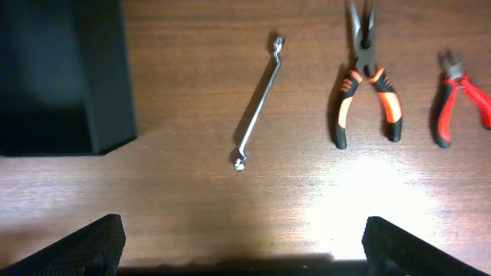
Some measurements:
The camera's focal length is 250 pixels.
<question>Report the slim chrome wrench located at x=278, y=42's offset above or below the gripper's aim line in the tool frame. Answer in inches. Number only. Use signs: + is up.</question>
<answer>2.0</answer>
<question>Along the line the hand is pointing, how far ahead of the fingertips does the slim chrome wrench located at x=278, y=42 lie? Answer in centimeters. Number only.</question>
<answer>23.1</answer>
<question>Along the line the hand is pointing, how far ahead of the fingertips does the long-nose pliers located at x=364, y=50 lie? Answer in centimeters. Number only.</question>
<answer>22.8</answer>
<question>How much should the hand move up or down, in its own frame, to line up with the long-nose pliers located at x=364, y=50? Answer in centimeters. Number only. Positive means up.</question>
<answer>4.3</answer>
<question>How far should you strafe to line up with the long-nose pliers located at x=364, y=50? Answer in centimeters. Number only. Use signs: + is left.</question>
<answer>-13.7</answer>
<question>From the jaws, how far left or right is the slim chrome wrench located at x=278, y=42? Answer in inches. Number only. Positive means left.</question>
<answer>-1.5</answer>
